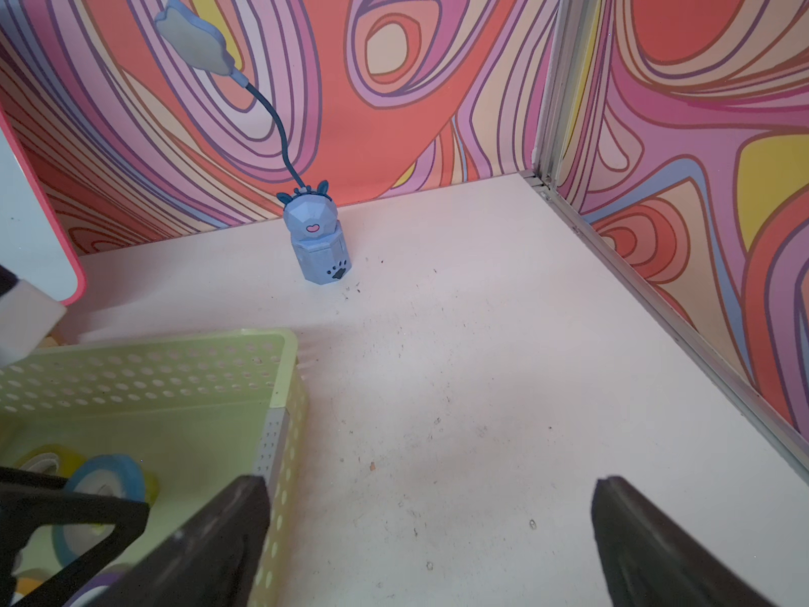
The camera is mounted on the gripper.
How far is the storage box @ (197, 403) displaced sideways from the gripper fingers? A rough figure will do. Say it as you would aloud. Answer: Left two hundred twenty-two millimetres.
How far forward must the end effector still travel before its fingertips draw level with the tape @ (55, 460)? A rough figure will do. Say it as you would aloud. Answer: One hundred thirty-one millimetres.
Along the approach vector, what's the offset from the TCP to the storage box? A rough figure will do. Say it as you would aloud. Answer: One hundred seventy-six millimetres.
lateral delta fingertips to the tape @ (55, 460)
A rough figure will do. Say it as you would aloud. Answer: Left three hundred eighteen millimetres.
